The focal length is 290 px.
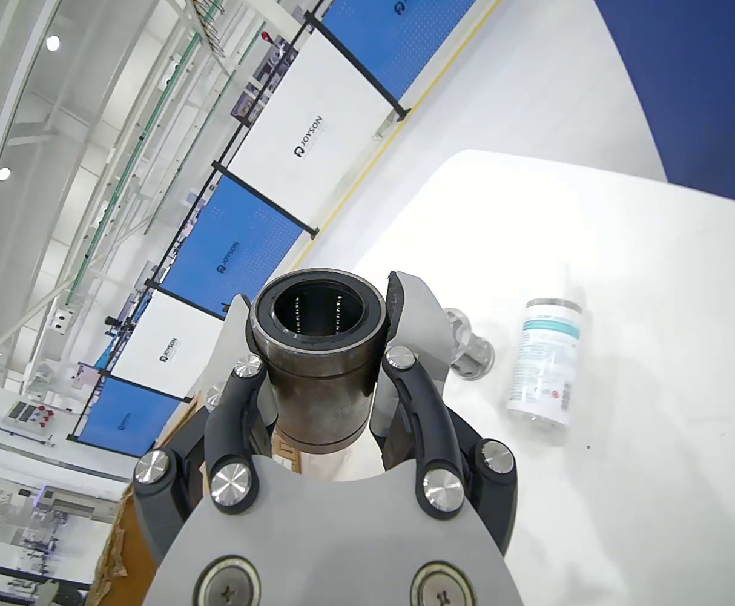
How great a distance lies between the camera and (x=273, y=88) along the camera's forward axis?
2.40 meters

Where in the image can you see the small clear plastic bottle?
[544,362]

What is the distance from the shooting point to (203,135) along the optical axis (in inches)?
151.52

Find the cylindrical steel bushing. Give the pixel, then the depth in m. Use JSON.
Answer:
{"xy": [318, 354], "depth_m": 0.089}

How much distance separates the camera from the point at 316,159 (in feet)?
8.66

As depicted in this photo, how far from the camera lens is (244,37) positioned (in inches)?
133.04

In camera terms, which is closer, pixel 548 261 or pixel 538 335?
pixel 538 335

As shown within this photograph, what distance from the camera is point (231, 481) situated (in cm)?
5.7

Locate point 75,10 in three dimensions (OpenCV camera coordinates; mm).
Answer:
(-3399, -3429, 2612)

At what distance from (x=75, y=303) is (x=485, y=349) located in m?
5.74

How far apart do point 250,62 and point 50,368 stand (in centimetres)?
520.4

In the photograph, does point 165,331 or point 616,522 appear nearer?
point 616,522

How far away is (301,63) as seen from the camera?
2.23 meters

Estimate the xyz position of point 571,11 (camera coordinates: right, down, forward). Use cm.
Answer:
(124.0, -174.3, 156.0)

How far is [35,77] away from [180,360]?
13.025ft

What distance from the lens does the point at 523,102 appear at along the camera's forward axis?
1520 mm

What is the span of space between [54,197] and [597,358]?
600.5cm

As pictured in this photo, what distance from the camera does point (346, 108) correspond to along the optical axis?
8.192 feet

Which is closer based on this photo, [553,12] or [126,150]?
[553,12]
